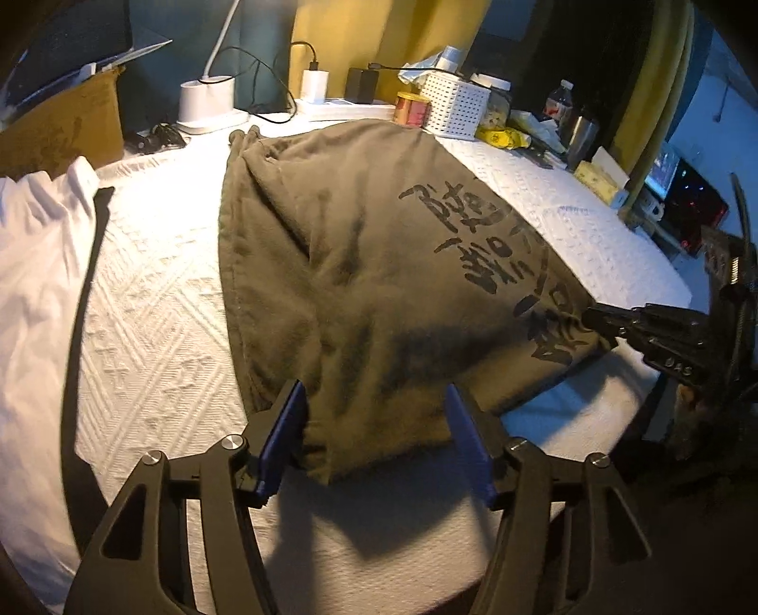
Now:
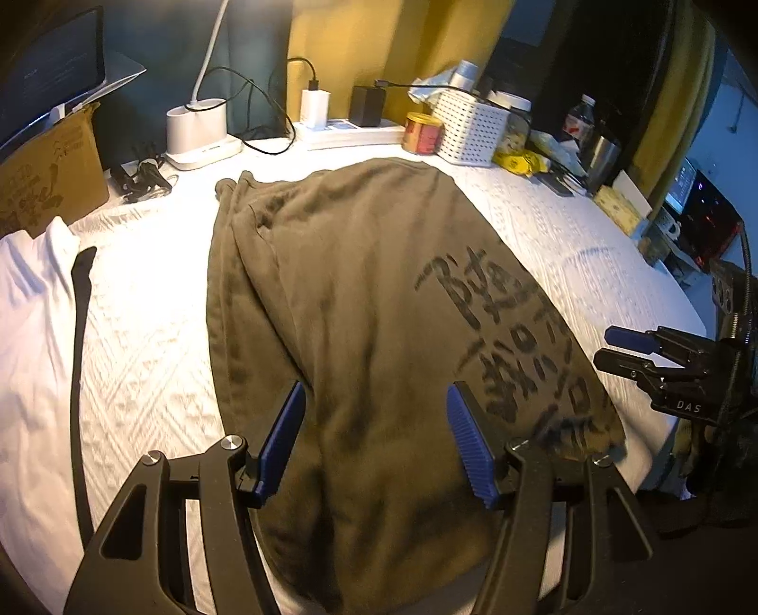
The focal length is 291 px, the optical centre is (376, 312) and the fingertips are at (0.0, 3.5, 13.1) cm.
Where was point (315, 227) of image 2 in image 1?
[314, 161]
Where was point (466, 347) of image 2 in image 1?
[444, 239]
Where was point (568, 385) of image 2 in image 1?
[547, 288]
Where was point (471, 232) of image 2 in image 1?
[450, 171]
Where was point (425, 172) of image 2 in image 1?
[410, 130]
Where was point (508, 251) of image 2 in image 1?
[485, 188]
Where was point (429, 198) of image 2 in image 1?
[414, 147]
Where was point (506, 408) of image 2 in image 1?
[485, 282]
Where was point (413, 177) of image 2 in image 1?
[400, 133]
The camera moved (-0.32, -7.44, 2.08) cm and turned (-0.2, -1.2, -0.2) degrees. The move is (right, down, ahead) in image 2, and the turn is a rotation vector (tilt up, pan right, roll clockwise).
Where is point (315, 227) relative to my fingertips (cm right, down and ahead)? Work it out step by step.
Match in image 1: (314, 161)
Lens distortion: too large to triangulate
Estimated depth: about 21.2 cm
Right of the camera: about -4.7 cm
Down from the camera: about -6.4 cm
From the fingertips = (right, down, depth) - fingertips = (-4.7, -6.4, 21.2) - (0.0, 3.5, 13.1) = (-4.7, -9.9, 8.1) cm
Is that point where the fingertips would close? no
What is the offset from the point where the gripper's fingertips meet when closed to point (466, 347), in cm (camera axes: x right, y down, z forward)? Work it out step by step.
Match in image 1: (444, 239)
Lens distortion: small
With the camera's turn undone = (444, 239) rotated by (0.2, 1.2, 0.2) degrees = (451, 238)
Parallax in y = 238 - 347 = -109 px
Pixels from centre = 238 - 312 = -74 px
Depth = (focal length * move down - pixels from centre * move ahead) / parallax = (291 * (-7.44) - (-74) * 2.08) / (-109) = (-2165.04 - (-153.92)) / (-109) = -2011.12 / (-109) = 18.5 cm
Right of the camera: about 5.9 cm
Down from the camera: about 2.3 cm
From the fingertips = (right, down, depth) - fingertips = (5.9, 2.3, 18.5) - (0.0, 3.5, 13.1) = (5.9, -1.2, 5.4) cm
Is that point where the fingertips would close? no
